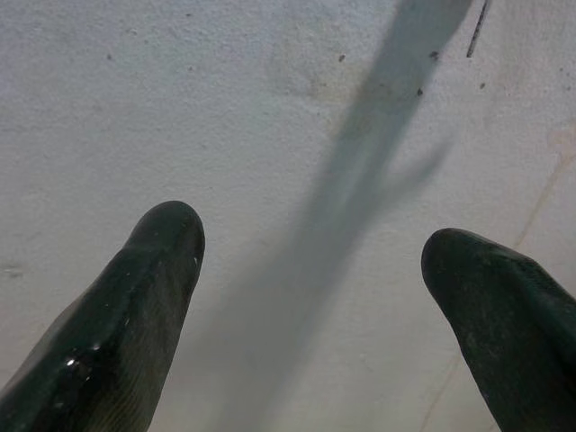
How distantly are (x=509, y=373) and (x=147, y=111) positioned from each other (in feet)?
0.709

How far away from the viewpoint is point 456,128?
0.279 meters

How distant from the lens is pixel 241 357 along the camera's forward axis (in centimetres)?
35.7

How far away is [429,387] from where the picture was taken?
0.484 m

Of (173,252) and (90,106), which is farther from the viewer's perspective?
(90,106)

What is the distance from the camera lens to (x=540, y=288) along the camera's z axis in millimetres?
67

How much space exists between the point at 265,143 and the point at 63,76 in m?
0.121

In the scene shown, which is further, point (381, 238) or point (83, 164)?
point (381, 238)

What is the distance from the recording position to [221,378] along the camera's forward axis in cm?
36.5

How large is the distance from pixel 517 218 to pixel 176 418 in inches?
15.74

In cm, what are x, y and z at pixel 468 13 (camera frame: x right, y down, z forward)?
(11.4, -12.8, 23.4)

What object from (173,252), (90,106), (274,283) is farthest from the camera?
(274,283)

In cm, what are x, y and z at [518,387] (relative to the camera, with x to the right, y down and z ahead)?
(4.2, 3.2, 6.7)

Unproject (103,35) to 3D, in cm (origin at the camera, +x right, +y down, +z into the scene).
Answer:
(-9.9, -9.4, 19.2)

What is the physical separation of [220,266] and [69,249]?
0.106 meters

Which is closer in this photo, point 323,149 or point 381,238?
point 323,149

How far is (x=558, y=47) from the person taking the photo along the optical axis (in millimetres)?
262

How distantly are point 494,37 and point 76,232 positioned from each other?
313mm

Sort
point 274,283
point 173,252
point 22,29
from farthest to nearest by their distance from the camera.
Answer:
point 274,283, point 22,29, point 173,252

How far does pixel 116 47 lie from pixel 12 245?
149 mm

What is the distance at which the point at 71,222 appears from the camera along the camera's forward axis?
0.242m

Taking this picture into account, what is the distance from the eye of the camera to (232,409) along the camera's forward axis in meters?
0.397

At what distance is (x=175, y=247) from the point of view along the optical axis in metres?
0.081
